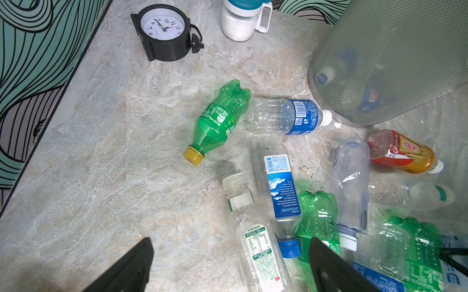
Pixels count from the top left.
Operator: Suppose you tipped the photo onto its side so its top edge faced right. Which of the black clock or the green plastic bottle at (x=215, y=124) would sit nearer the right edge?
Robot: The black clock.
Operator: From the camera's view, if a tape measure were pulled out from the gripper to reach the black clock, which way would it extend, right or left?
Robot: Left.
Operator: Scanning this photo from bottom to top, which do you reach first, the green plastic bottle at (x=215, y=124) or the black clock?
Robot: The green plastic bottle.
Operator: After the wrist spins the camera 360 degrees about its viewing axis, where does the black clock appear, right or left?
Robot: Left.
